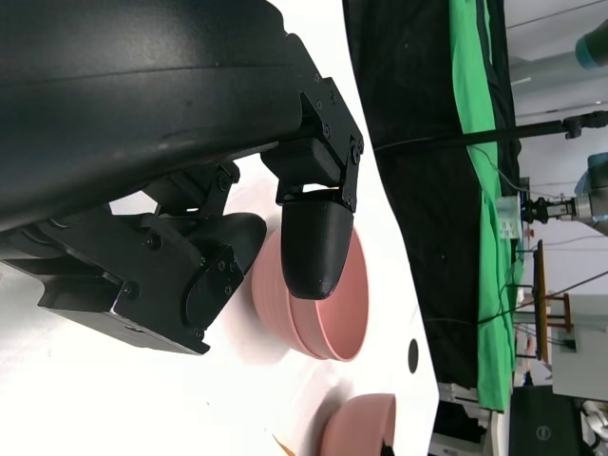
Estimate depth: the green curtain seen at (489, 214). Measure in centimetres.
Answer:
86.9
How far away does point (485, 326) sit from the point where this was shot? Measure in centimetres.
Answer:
95.7
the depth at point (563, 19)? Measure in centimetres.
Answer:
184.2
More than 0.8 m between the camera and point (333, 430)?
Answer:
no
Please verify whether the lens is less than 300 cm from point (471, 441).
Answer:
yes
